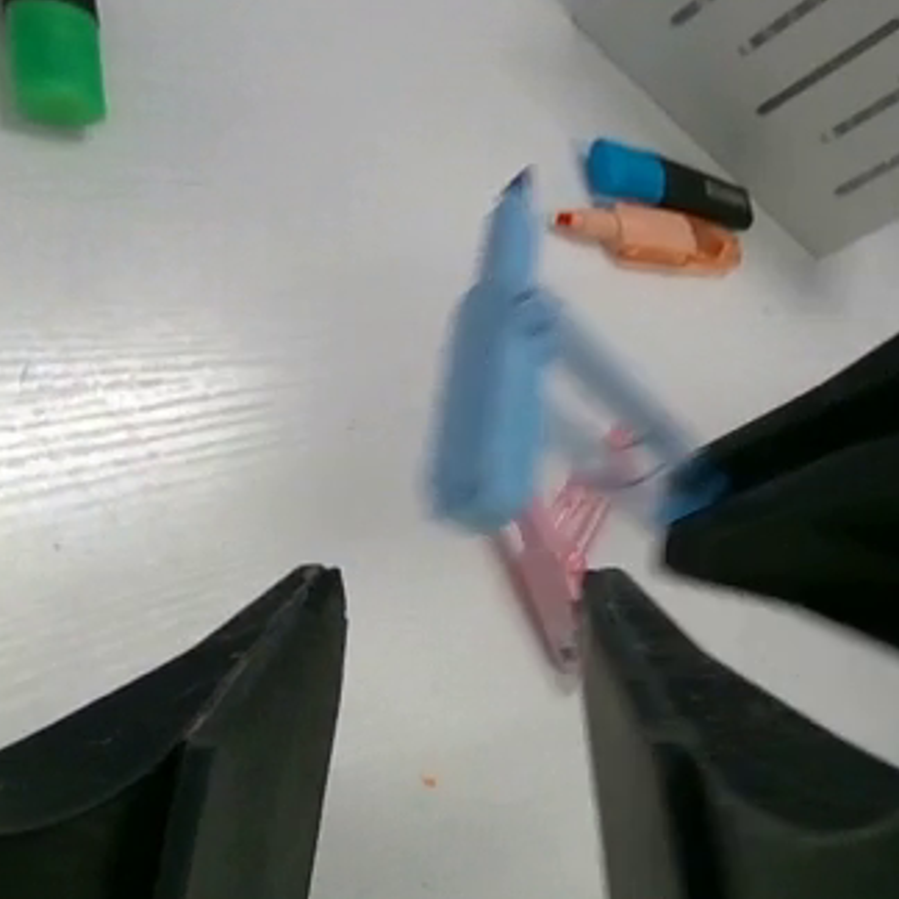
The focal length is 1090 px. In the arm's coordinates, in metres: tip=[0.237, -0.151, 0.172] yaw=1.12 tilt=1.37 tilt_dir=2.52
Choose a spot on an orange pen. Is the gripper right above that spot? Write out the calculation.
Orange pen: pixel (653, 240)
Going straight down, the gripper lands at: (62, 751)
Offset right in the picture ≈ 0.213 m
Offset up in the picture ≈ 0.237 m
Picture right, in the arm's axes = (cos(yaw), sin(yaw)) = (cos(1.12), sin(1.12)) = (0.436, 0.900)
Picture up, in the arm's axes = (-sin(yaw), cos(yaw)) = (-0.900, 0.436)
Move = offset right × picture right + offset up × picture up = 0.213 × (0.436, 0.900) + 0.237 × (-0.900, 0.436) = (-0.120, 0.295) m
Target = tip + move = (0.237, -0.151) + (-0.120, 0.295) = (0.117, 0.144) m
Length of the move = √((-0.120)² + 0.295²) = 0.318 m
Lined up (within 0.02 m)? 0.318 ≥ 0.02, so no
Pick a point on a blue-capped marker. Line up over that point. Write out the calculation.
Blue-capped marker: pixel (675, 190)
Going straight down, the gripper lands at: (62, 751)
Offset right in the picture ≈ 0.224 m
Offset up in the picture ≈ 0.266 m
Picture right, in the arm's axes = (cos(yaw), sin(yaw)) = (cos(1.12), sin(1.12)) = (0.436, 0.900)
Picture up, in the arm's axes = (-sin(yaw), cos(yaw)) = (-0.900, 0.436)
Move = offset right × picture right + offset up × picture up = 0.224 × (0.436, 0.900) + 0.266 × (-0.900, 0.436) = (-0.142, 0.318) m
Target = tip + move = (0.237, -0.151) + (-0.142, 0.318) = (0.095, 0.167) m
Length of the move = √((-0.142)² + 0.318²) = 0.348 m
Already lined up (within 0.02 m)? 0.348 ≥ 0.02, so no
